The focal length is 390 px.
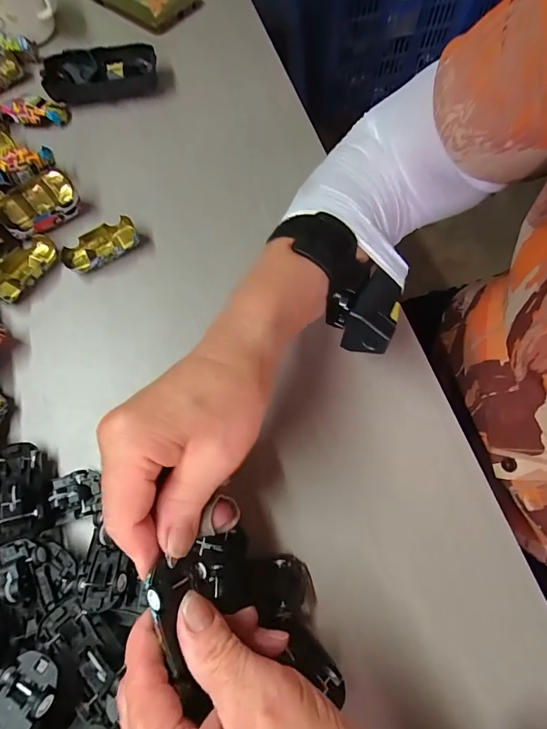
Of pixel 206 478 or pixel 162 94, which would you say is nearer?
pixel 206 478

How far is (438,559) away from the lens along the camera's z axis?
0.258 metres

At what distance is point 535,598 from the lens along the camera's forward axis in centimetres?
23.9

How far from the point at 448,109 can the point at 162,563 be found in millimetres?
282

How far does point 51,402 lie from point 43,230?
15.2cm

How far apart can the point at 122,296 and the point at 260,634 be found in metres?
0.259

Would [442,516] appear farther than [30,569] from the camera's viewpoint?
Yes

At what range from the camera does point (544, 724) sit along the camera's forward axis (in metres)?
0.215

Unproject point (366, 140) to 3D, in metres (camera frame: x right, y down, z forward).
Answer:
(0.064, -0.154, 0.271)

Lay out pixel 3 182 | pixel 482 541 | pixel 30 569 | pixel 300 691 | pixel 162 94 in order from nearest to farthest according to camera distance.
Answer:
pixel 300 691 → pixel 30 569 → pixel 482 541 → pixel 3 182 → pixel 162 94

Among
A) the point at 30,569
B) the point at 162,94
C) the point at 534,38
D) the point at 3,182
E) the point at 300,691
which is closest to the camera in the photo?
the point at 300,691

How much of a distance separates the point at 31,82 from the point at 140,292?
0.986ft

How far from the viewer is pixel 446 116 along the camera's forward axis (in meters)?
0.224

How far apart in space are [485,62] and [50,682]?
37.9cm

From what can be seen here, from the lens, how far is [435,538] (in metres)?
0.261

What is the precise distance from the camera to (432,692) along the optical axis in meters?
0.227

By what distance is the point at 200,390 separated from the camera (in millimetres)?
180

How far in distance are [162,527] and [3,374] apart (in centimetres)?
20.9

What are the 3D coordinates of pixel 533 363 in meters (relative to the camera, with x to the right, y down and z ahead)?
(0.159, -0.001, 0.241)

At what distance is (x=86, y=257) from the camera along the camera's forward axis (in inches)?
13.04

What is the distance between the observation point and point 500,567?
25.0 cm

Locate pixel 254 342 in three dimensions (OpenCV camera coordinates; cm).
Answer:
(-1.0, -1.1, 20.3)

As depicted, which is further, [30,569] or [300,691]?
[30,569]
